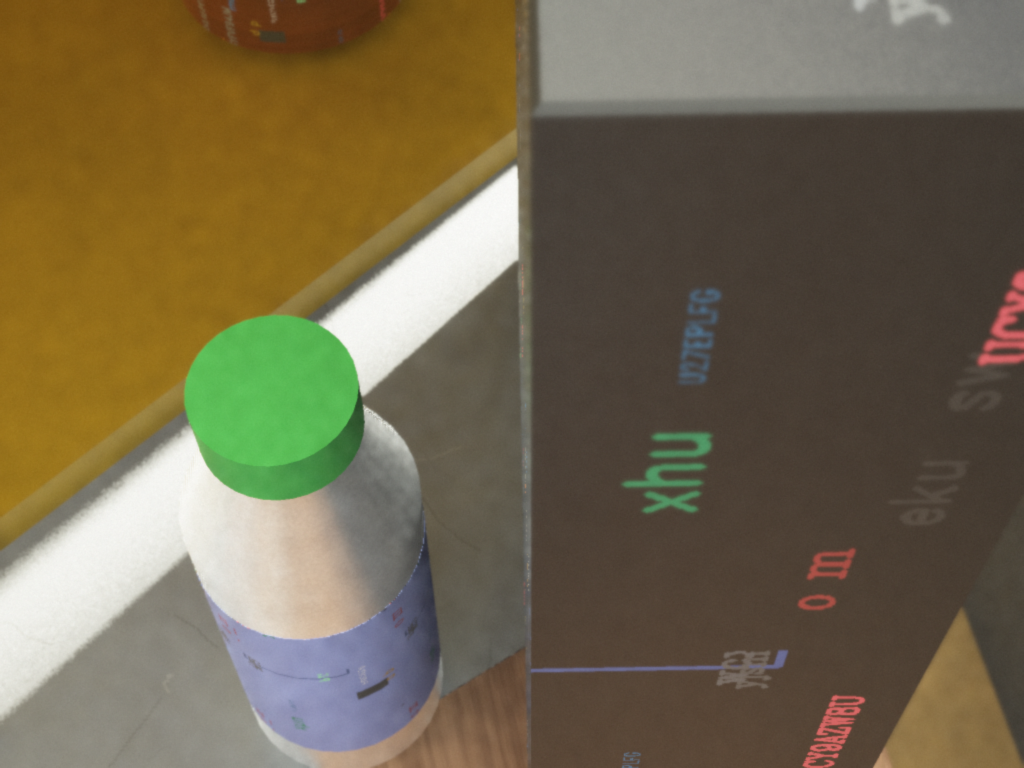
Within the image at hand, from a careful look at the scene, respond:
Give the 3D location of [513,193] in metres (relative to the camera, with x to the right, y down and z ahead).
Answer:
(0.000, -0.054, 0.494)

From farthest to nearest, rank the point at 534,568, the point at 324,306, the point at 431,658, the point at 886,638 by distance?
1. the point at 324,306
2. the point at 431,658
3. the point at 886,638
4. the point at 534,568

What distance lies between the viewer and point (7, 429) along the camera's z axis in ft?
1.45

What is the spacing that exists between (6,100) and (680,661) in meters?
0.33

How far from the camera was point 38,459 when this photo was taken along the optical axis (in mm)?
438

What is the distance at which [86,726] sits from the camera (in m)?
0.42

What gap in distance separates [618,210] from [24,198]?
36.6cm

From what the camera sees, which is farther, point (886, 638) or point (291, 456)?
point (291, 456)

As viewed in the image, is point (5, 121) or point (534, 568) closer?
point (534, 568)

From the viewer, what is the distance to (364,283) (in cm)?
47.9

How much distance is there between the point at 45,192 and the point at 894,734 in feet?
3.46

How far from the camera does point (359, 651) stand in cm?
35.0

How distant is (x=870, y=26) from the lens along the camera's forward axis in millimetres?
135

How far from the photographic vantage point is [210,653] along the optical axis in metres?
0.42

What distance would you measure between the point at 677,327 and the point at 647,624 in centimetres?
7.1

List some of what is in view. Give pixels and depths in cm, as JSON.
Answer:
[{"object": "bottle", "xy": [310, 544], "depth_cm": 31.5}]

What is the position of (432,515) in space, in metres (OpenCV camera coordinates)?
(-0.020, 0.033, 0.443)

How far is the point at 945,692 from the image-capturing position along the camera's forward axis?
1.40m
